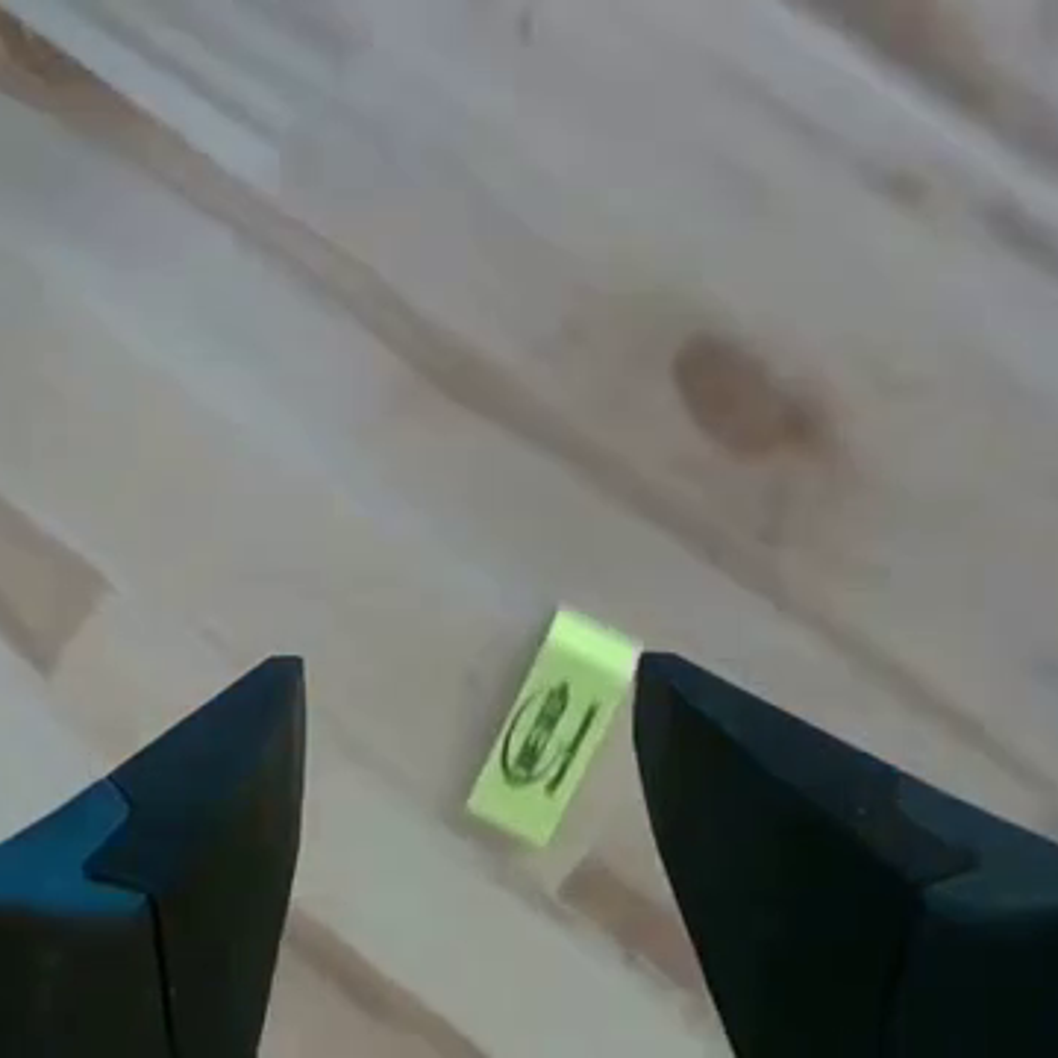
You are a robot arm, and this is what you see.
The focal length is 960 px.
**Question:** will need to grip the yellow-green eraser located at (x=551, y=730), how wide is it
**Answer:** Somewhere near 2.0 cm.

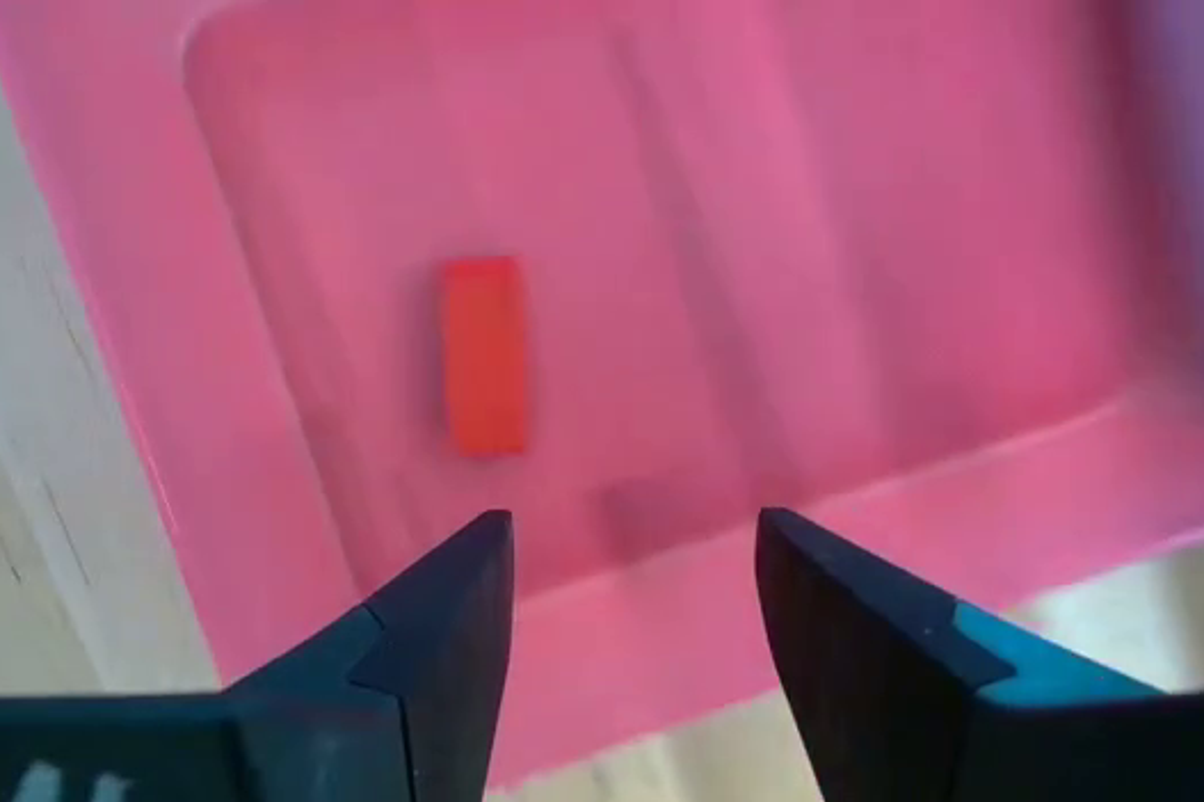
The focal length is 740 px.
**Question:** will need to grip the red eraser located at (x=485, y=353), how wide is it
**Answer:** Somewhere near 2.1 cm.

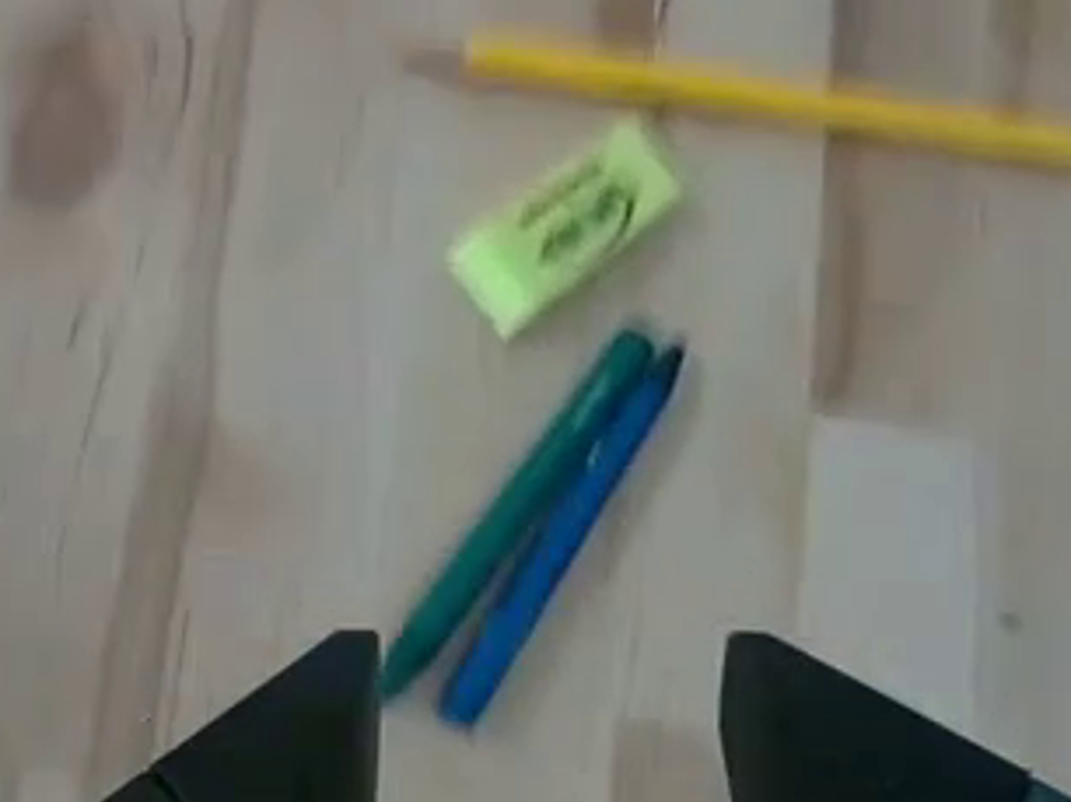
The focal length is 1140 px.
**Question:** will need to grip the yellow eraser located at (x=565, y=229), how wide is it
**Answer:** Somewhere near 2.2 cm.

